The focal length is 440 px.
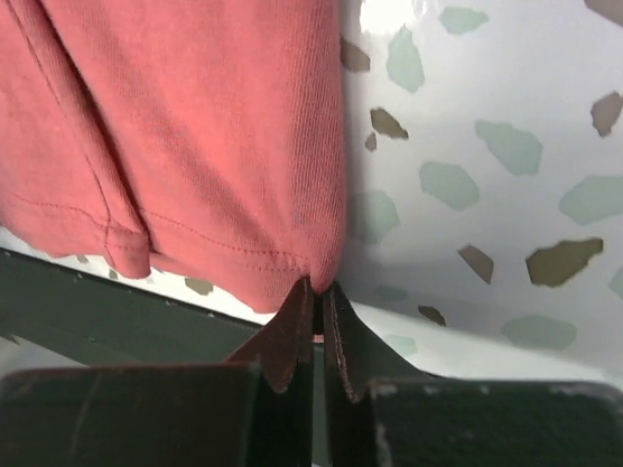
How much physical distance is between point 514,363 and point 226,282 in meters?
0.101

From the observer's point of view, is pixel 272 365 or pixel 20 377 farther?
pixel 272 365

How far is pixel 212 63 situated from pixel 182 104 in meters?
0.019

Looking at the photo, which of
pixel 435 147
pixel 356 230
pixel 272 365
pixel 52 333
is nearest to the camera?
pixel 272 365

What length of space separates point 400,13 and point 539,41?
0.088ft

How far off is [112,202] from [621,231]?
0.516 feet

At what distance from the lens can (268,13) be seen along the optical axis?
0.093m

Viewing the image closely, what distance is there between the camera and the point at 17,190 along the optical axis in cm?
18.7

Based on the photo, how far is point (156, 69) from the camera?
0.122 metres

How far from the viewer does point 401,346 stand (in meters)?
0.157

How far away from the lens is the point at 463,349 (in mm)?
143

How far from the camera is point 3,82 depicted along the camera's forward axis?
0.150m

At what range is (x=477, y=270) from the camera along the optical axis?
11.9cm

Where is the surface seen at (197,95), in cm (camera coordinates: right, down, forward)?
(-3.1, -3.7, 12.1)

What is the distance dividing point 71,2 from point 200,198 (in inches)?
2.46

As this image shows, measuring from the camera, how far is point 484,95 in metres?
0.089

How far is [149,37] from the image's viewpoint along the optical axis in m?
0.116

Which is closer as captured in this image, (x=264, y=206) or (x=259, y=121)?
(x=259, y=121)

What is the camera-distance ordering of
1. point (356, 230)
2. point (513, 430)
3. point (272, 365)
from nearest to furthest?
point (513, 430) → point (272, 365) → point (356, 230)

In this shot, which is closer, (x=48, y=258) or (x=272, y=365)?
(x=272, y=365)

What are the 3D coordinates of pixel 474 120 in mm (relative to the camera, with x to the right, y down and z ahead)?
(35, -24, 94)

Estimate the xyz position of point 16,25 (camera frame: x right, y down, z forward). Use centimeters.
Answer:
(-8.7, -6.1, 13.1)

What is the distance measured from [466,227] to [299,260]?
0.172ft
